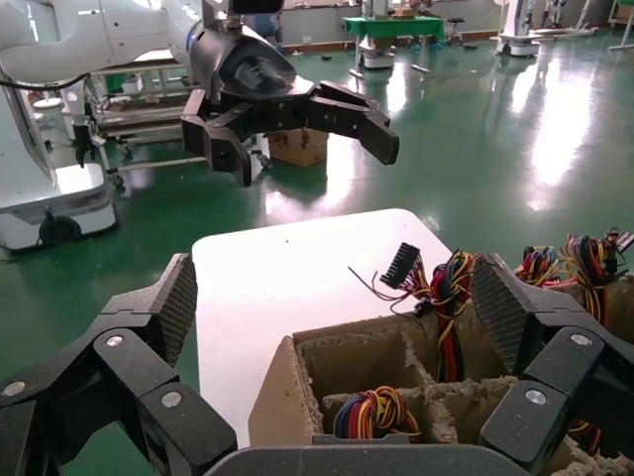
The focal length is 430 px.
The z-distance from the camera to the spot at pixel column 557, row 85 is 5.22 m.
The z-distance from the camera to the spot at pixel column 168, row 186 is 3.04 m.
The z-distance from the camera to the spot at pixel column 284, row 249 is 1.01 m.
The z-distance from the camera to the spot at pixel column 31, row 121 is 2.17 m.
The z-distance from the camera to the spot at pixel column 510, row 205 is 2.77 m.
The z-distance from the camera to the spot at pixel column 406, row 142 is 3.73 m.
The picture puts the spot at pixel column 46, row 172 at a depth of 2.25 m.
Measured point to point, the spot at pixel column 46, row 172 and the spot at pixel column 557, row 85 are 5.42 m apart.
